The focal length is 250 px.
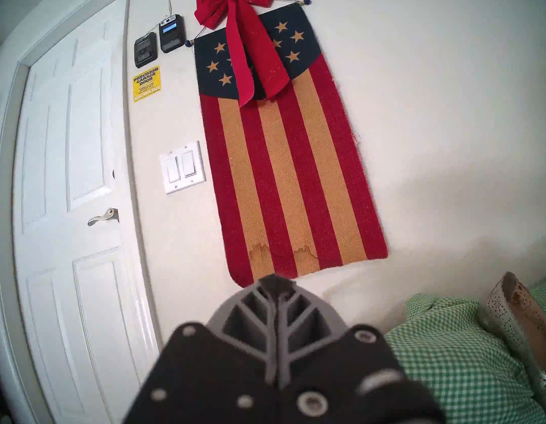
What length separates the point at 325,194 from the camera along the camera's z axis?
54.1 centimetres

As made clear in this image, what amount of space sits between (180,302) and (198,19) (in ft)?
2.66

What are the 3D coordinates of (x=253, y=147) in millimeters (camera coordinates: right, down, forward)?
(-46, -156, 592)

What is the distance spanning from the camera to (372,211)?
1.678ft

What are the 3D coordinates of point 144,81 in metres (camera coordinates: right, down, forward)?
(-0.397, -0.403, 0.712)

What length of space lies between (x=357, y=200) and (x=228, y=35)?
555 millimetres

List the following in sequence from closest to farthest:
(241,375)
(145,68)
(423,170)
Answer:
(241,375) < (423,170) < (145,68)

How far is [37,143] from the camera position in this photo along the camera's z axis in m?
0.93

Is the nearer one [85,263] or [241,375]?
[241,375]

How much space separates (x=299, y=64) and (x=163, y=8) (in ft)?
1.92

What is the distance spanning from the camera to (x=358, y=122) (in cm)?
55.3

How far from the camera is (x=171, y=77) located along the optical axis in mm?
688

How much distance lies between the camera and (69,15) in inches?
34.73

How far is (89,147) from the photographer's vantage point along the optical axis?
818mm

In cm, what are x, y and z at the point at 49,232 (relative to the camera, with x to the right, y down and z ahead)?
(-87.0, 7.6, 83.9)

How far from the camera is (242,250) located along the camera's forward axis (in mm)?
550

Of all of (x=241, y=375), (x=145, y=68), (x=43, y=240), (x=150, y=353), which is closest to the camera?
(x=241, y=375)

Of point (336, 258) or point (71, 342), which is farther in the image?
point (71, 342)

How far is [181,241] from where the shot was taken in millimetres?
610

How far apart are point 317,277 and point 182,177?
0.42 m

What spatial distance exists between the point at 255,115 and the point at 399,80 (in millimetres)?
357

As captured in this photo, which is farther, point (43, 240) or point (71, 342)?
point (43, 240)

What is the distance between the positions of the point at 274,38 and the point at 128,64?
496mm
